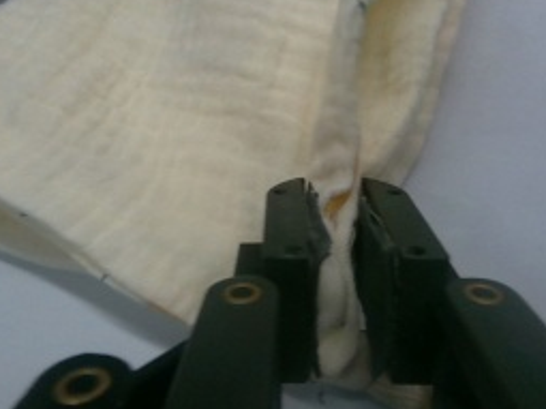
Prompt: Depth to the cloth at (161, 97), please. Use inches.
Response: Around 5.6 in

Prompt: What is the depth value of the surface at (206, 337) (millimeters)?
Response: Around 61 mm

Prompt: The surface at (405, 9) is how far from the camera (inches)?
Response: Around 5.0 in

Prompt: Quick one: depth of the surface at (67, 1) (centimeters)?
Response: Around 16.4 cm

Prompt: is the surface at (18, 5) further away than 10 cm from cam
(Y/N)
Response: Y

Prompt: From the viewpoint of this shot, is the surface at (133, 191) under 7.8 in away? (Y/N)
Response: Y

